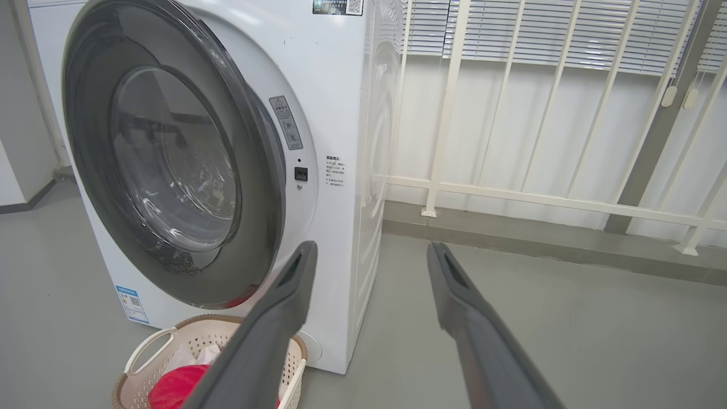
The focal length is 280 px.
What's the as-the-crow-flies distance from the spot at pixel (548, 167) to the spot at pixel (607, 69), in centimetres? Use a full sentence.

Taking depth into account, the spot at pixel (548, 167) and the spot at pixel (607, 69) are 44.1 centimetres apart.

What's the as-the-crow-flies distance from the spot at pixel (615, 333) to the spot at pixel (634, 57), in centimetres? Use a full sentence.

Taking depth into account, the spot at pixel (615, 333) and the spot at pixel (634, 57) are 105.8 centimetres apart.

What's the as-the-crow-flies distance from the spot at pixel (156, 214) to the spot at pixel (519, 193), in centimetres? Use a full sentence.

Taking depth into account, the spot at pixel (156, 214) and the spot at pixel (519, 193) are 136.1 centimetres apart.

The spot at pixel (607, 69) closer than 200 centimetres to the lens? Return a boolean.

True

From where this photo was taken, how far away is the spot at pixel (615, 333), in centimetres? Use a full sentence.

The spot at pixel (615, 333) appears at a camera distance of 81.6 centimetres.

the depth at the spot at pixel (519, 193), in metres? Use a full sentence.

The spot at pixel (519, 193) sits 1.278 metres from the camera.

